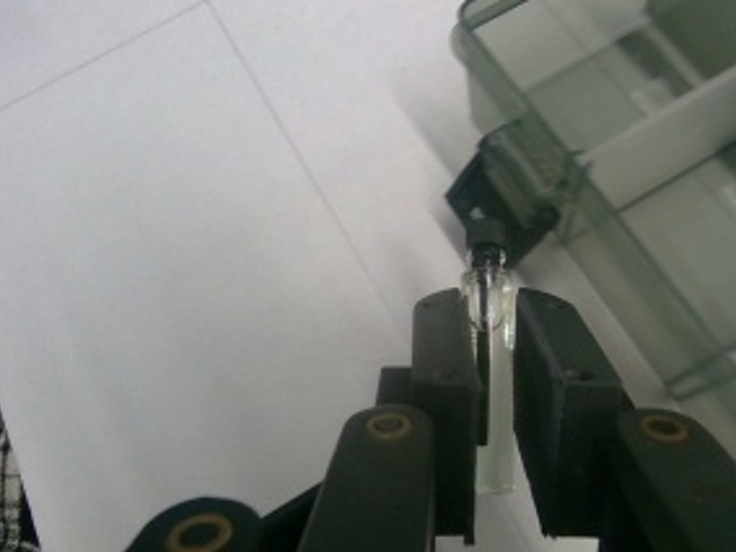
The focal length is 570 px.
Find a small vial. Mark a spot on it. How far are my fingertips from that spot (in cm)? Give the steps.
Where the fingertips would meet: pixel (481, 343), depth: about 11.2 cm
Small vial: pixel (485, 278), depth: about 9.6 cm
Ahead = object depth - fingertip depth = 9.6 - 11.2 = -1.6 cm
Right of the fingertips: about 0.0 cm
Down from the fingertips: about -1.2 cm
Total distance = sqrt(ahead^2 + right^2 + down^2) = sqrt((-1.6)^2 + 0.0^2 + (-1.2)^2) = 2.0 cm
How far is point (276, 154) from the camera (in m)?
0.171
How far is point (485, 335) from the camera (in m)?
0.094
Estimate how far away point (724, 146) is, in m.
0.154
